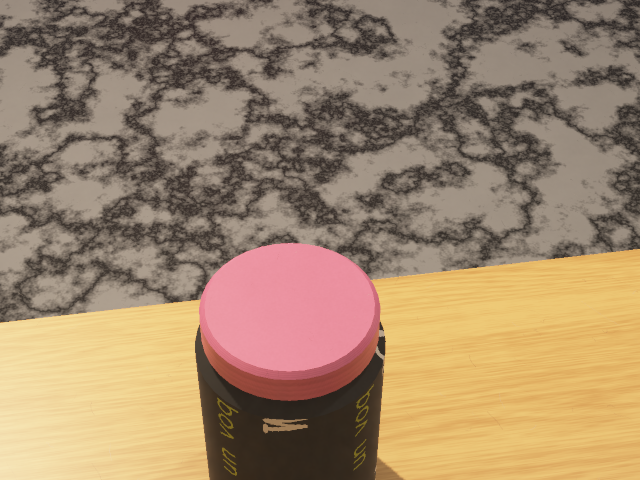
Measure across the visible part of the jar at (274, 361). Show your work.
Physical size: about 6.5 cm
Edge pixels: (196, 361), (384, 361)
Size in the image = 384 - 196 = 188 px
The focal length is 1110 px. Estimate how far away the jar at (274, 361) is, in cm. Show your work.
Depth = focal length * physical size / size in the image = 1110 * 6.5 / 188 = 38.4 cm
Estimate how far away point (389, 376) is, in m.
0.494
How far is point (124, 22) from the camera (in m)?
1.747
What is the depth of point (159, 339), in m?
0.507
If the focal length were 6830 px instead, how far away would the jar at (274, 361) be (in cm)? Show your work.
Depth = focal length * physical size / size in the image = 6830 * 6.5 / 188 = 236.1 cm
